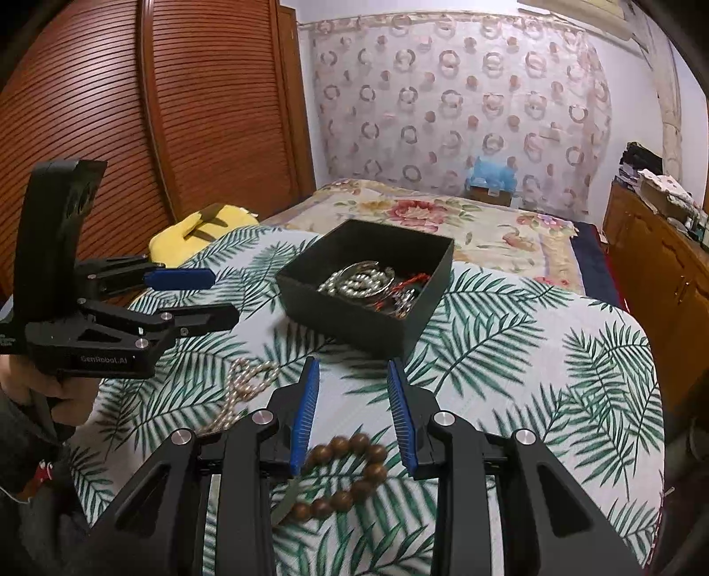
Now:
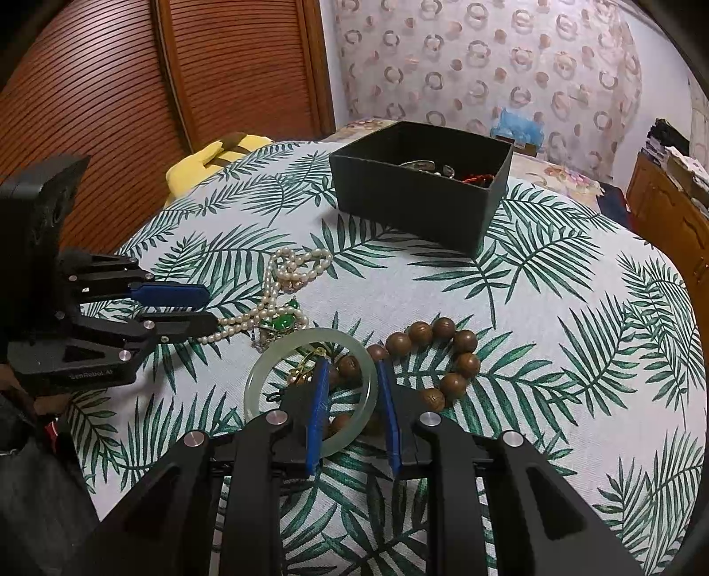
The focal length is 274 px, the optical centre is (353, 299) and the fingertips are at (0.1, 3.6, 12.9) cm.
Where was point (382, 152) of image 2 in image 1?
[325, 261]
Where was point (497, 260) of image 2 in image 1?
[425, 368]
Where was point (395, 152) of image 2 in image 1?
[337, 260]
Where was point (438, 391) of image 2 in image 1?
[348, 493]
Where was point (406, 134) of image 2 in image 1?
[352, 237]
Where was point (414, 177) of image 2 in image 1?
[342, 305]
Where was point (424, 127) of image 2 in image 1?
[370, 226]
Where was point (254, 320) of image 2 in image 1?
[217, 424]
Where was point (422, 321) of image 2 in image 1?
[341, 436]
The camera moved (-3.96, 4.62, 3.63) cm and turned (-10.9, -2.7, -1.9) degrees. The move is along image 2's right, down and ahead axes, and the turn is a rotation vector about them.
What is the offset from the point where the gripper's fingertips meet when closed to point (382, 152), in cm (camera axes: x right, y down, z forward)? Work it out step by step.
In image 1: (325, 261)
Lens distortion: too large to triangulate
Estimated depth ≈ 24.8 cm
Right of the camera ≈ 2.9 cm
Down from the camera ≈ -14.9 cm
Offset = (right, down, depth) - fingertips = (2.9, -14.9, 24.8) - (0.1, 3.6, 12.9) = (2.8, -18.5, 11.9) cm
If I closed now, would that point be between the fingertips? no
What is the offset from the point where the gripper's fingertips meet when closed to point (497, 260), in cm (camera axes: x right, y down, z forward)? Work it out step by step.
In image 1: (425, 368)
Lens distortion: too large to triangulate
Estimated depth ≈ 18.1 cm
Right of the camera ≈ 10.7 cm
Down from the camera ≈ -2.8 cm
Offset = (right, down, depth) - fingertips = (10.7, -2.8, 18.1) - (0.1, 3.6, 12.9) = (10.6, -6.4, 5.2) cm
If I closed now, would that point be between the fingertips? no
